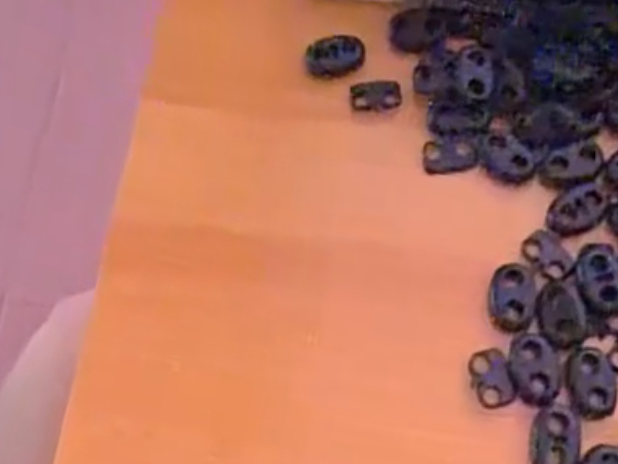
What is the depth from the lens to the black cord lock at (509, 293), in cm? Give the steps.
Edge pixels: (512, 262), (512, 332)
Physical span across the line of sight ≈ 2.3 cm
Span in pixels = 332 − 262 = 70 px
Focal length ≈ 920 px
Depth = focal length × physical span / span in pixels = 920 × 2.3 / 70 = 30.2 cm
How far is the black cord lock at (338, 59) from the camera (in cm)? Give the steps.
Edge pixels: (304, 56), (365, 56)
Physical span across the line of sight ≈ 2.2 cm
Span in pixels = 365 − 304 = 61 px
Depth = focal length × physical span / span in pixels = 920 × 2.2 / 61 = 33.2 cm
